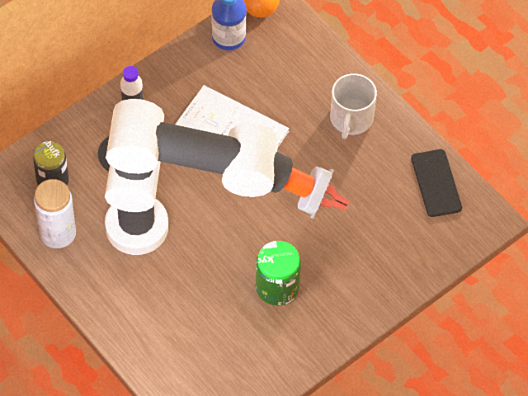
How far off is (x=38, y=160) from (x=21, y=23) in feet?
1.133

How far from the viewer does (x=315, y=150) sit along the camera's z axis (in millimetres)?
4020

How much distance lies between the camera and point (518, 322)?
183.72 inches

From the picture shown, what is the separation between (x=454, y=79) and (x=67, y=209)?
1.515 m

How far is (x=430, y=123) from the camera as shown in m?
4.940

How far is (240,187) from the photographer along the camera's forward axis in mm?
3670

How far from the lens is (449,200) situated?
395.7 cm

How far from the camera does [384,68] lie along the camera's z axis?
16.466 ft

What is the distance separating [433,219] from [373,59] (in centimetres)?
115.7

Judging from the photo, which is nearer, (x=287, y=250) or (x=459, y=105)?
(x=287, y=250)

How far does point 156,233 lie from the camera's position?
387.7cm

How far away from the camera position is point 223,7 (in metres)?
4.046

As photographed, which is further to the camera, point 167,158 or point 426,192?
point 426,192

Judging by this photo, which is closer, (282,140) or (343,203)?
(343,203)

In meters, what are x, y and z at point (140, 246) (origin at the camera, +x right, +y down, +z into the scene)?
(-0.237, 0.093, 3.865)

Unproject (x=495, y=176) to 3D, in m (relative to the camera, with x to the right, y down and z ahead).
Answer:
(0.560, -0.051, 4.865)

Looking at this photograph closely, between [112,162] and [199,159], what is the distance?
6.14 inches

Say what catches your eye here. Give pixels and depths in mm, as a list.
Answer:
- jar (54, 214): 3780 mm
- phone (436, 182): 3978 mm
